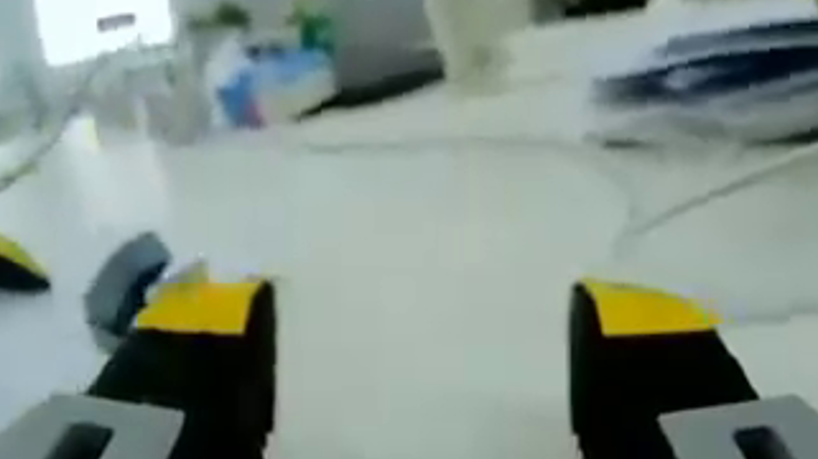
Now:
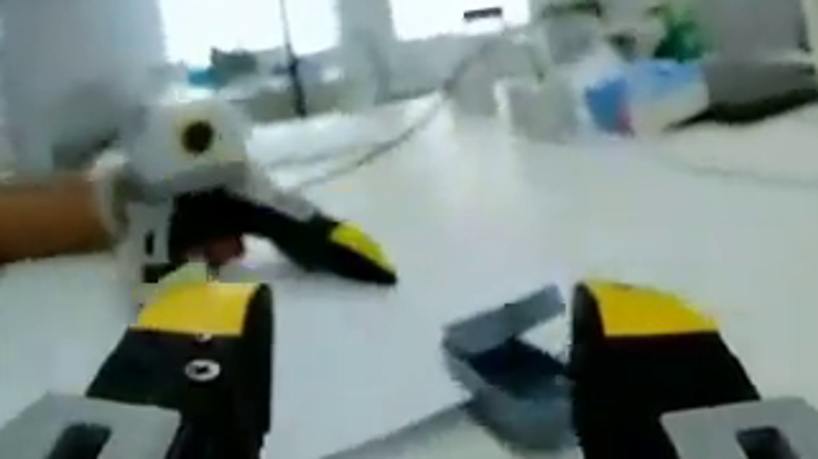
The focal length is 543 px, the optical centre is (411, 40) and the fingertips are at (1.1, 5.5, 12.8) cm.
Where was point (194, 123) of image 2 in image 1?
out of view
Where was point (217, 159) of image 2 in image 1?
out of view
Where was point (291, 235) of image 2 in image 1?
out of view
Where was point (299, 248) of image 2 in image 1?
out of view
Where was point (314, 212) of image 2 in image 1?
out of view
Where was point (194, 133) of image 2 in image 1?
out of view
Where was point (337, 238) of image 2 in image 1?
out of view
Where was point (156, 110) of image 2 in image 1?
out of view
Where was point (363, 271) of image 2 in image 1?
[20, 280]
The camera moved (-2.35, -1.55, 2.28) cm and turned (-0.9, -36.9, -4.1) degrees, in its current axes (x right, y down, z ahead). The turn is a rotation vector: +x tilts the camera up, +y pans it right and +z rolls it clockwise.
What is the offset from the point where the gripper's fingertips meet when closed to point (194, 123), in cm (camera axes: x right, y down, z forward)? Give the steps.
Same point in image 1: out of view, so can't triangulate
Depth by eye ≈ 30.4 cm
Right of the camera ≈ -13.0 cm
Down from the camera ≈ 5.0 cm
From the fingertips = (right, down, depth) − fingertips = (-13.0, 5.0, 30.4) − (1.1, 5.5, 12.8) = (-14.1, -0.5, 17.6) cm
Between the fingers? no
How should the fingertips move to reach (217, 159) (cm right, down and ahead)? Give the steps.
Same point in image 1: out of view, so can't triangulate
Depth by eye ≈ 31.3 cm
Right of the camera ≈ -11.9 cm
Down from the camera ≈ 7.3 cm
From the fingertips = (right, down, depth) − fingertips = (-11.9, 7.3, 31.3) − (1.1, 5.5, 12.8) = (-13.0, 1.8, 18.5) cm
Between the fingers? no
